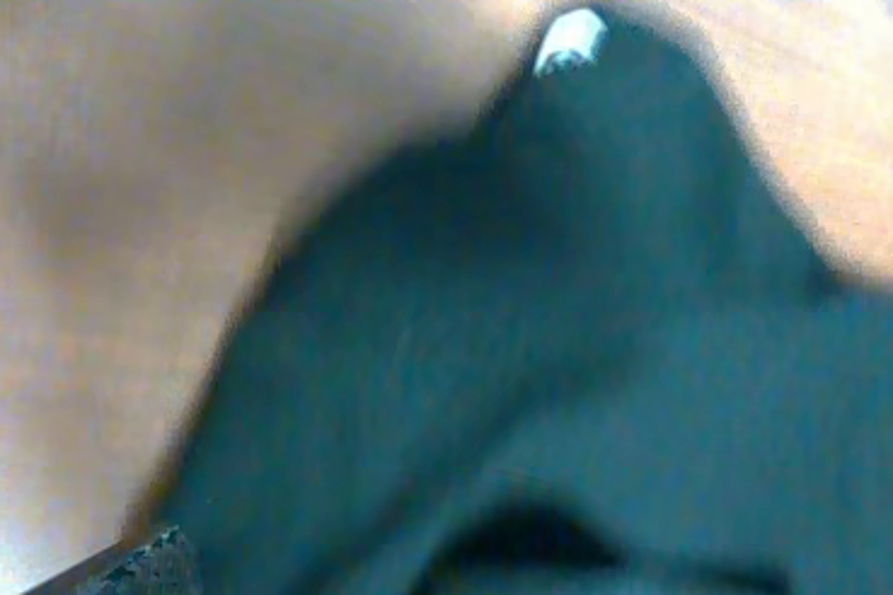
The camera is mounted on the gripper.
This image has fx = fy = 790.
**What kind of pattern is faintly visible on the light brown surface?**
A faint wood-like grain.

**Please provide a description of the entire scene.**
A dark teal piece of fabric, apparently a garment, lies spread over a light brown surface and fills most of the view. A small white patch resembling a tag is visible near its top edge, and dark folds or shadows appear towards the bottom. The image is quite blurry, and the surface is brighter at the right than at the upper left.

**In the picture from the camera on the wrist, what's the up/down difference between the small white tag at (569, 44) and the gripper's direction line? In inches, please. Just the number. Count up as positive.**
1.2

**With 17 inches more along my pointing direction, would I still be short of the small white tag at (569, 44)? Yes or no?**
No

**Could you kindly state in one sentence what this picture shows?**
The picture shows a blurry close view of a dark teal cloth item, with a small white patch near its top edge, resting on a light brown surface.

